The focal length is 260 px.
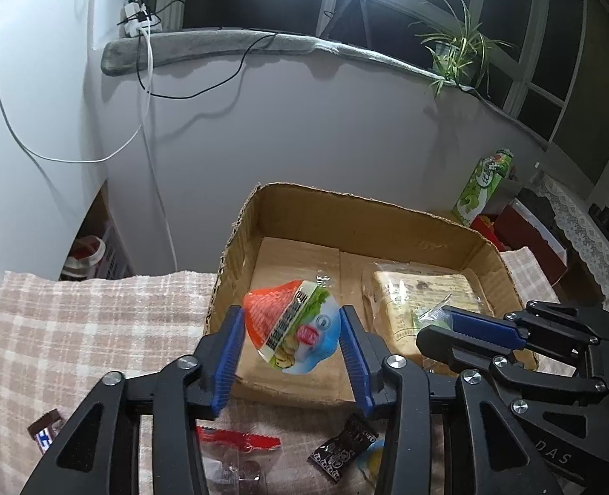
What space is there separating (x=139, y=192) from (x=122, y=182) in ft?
0.180

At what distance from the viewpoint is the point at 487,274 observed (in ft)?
0.785

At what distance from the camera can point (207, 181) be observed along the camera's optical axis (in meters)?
0.583

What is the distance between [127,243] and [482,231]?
1131mm

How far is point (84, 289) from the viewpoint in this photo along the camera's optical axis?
0.175 m

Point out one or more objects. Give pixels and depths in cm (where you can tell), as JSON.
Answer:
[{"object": "brown bar", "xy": [45, 426]}, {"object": "red-topped clear bag", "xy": [236, 443]}, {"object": "dark wrapper", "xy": [339, 443], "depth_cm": 13.8}, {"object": "green carton", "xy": [484, 183], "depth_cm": 73.0}, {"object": "checked cloth", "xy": [83, 311], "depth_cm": 16.3}, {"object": "open cardboard box", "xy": [339, 213], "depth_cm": 24.5}]

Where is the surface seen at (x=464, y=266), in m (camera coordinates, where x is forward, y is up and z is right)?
(0.277, -0.023, 0.195)

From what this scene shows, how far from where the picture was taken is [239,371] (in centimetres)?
16.7

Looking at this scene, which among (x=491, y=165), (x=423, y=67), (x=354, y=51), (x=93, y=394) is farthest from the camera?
(x=491, y=165)

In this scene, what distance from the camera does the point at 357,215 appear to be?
246mm

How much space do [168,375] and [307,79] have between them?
557 millimetres

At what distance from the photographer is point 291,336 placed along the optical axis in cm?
11.0

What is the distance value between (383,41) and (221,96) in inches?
15.76

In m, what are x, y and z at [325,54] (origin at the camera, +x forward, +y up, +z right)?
(0.429, 0.392, 0.048)

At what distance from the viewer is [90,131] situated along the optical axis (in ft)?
1.225

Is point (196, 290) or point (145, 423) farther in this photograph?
point (196, 290)

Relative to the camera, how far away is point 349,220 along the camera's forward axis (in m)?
0.250

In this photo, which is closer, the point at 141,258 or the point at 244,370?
the point at 244,370
